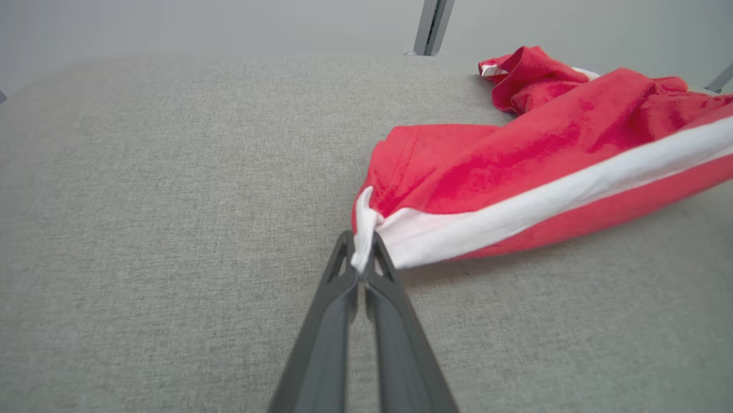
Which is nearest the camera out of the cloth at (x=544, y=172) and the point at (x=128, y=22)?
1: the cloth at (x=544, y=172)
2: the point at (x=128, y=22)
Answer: 1
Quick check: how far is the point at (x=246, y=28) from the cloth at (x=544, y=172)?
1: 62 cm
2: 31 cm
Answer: 1
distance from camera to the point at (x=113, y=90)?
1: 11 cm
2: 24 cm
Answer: 2
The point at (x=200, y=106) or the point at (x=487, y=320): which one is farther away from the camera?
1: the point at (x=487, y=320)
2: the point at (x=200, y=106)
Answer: 2
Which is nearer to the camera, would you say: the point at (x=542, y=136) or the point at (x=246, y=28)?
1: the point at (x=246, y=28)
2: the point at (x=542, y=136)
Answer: 2
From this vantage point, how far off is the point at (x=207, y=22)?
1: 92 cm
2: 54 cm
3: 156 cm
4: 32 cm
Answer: 2
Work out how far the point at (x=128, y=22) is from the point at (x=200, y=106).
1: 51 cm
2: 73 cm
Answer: 1
